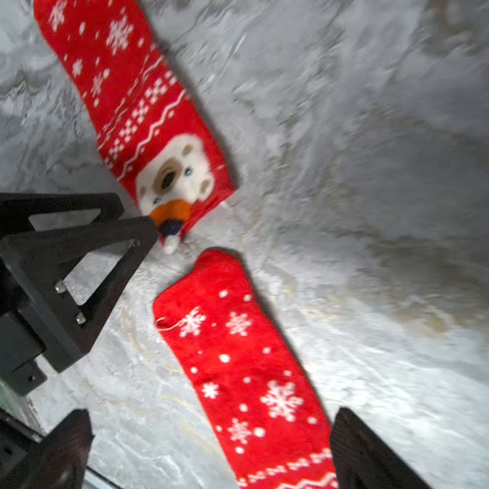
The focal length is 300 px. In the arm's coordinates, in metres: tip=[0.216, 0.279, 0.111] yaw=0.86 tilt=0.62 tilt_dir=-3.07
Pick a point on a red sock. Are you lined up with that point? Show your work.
Red sock: pixel (259, 402)
Where the gripper would land, going straight down: (290, 340)
Offset right in the image ≈ -0.018 m
Offset up in the image ≈ -0.040 m
Image right, in the arm's axes = (cos(yaw), sin(yaw)) = (cos(0.86), sin(0.86)) = (0.652, 0.758)
Image up, in the arm's axes = (-sin(yaw), cos(yaw)) = (-0.758, 0.652)
Move = offset right × image right + offset up × image up = -0.018 × (0.652, 0.758) + (-0.040) × (-0.758, 0.652) = (0.019, -0.040) m
New position = tip + move = (0.216, 0.279) + (0.019, -0.040) = (0.235, 0.239) m
Length of the move = √(0.019² + (-0.040)²) = 0.044 m
Lined up (within 0.02 m)? 0.044 ≥ 0.02, so no
